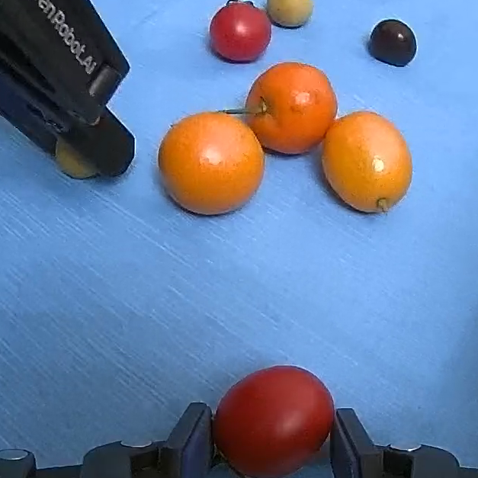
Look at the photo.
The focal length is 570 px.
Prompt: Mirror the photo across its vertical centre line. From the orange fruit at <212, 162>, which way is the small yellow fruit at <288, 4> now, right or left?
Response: Left.

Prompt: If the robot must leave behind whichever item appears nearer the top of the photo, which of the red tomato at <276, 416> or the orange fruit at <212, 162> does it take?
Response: The red tomato.

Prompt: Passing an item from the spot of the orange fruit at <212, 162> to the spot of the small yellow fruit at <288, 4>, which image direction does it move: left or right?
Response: Right.

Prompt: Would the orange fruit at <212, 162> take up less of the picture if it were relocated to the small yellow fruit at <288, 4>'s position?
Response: Yes.

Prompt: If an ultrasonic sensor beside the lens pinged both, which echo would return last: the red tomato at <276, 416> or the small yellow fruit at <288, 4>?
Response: The small yellow fruit.

